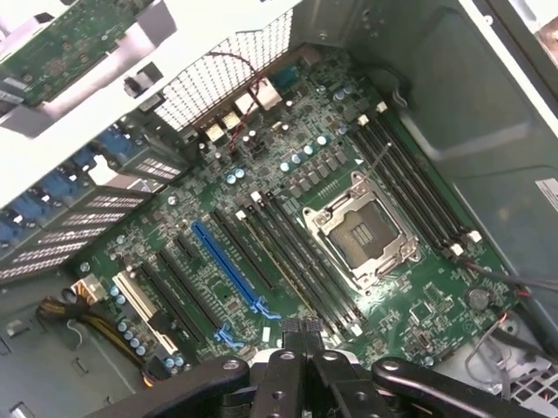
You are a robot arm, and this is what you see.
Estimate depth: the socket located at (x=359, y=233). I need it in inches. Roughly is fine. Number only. 12
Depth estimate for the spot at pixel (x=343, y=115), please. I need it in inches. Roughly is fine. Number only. 12
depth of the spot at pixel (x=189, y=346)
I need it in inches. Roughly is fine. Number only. 12
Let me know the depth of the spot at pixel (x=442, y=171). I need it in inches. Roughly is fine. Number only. 12
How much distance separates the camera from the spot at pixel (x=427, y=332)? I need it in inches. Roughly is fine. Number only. 13
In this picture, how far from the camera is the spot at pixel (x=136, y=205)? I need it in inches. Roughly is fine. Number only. 12
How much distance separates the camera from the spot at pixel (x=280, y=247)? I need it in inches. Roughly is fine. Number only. 12
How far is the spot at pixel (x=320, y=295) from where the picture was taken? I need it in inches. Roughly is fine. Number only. 12
